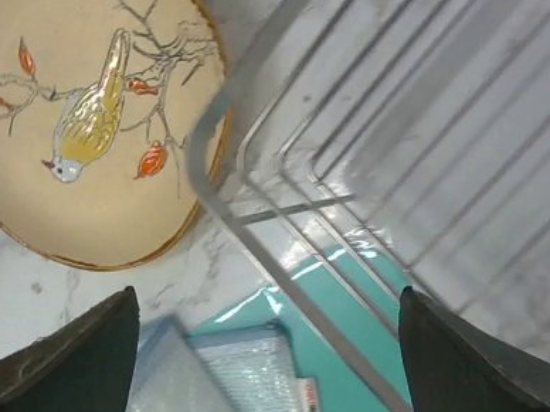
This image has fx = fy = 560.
gripper needs to line up with the tan plate at (81, 71) — move left or right? Return JSON.
Answer:
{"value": "left"}
In the camera view, which horizontal direction from the bird is the gripper in? Return JSON.
Answer:
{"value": "right"}
